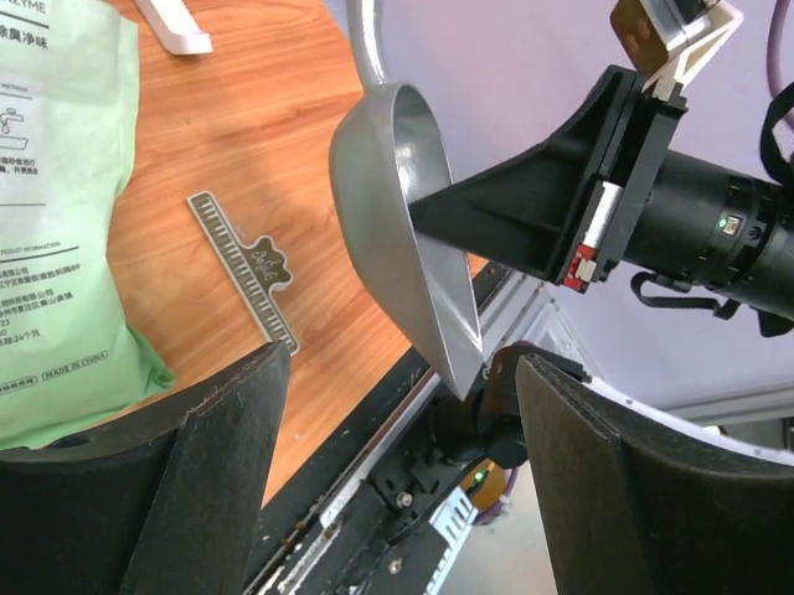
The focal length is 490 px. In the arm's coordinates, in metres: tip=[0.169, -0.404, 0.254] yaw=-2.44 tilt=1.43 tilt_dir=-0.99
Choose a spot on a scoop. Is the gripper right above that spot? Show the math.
Scoop: pixel (397, 211)
Spot straight below the gripper: (169, 465)
Offset right in the image ≈ -0.001 m
Offset up in the image ≈ 0.061 m
Image right, in the arm's axes = (cos(yaw), sin(yaw)) = (cos(-2.44), sin(-2.44)) = (-0.764, -0.645)
Image up, in the arm's axes = (-sin(yaw), cos(yaw)) = (0.645, -0.764)
Move = offset right × image right + offset up × image up = -0.001 × (-0.764, -0.645) + 0.061 × (0.645, -0.764) = (0.040, -0.046) m
New position = tip + move = (0.169, -0.404) + (0.040, -0.046) = (0.209, -0.450) m
Distance to move = √(0.040² + (-0.046)²) = 0.061 m
Lined up (within 0.02 m)? 0.061 ≥ 0.02, so no
